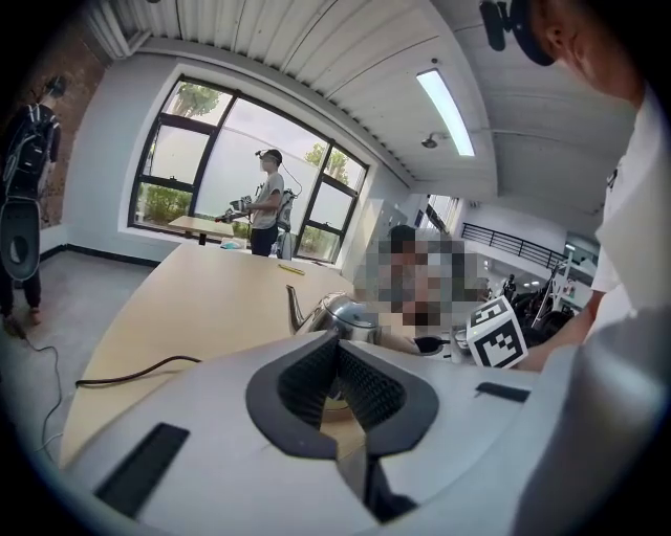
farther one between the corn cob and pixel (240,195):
Can't see any corn cob
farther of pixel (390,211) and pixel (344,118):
pixel (390,211)
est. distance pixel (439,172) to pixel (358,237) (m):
2.08
